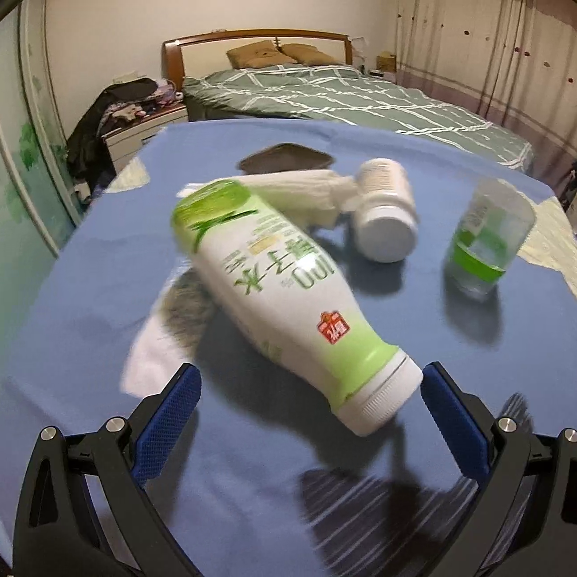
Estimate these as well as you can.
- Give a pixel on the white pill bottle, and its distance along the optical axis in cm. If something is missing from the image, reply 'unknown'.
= x=383, y=213, 15.6 cm
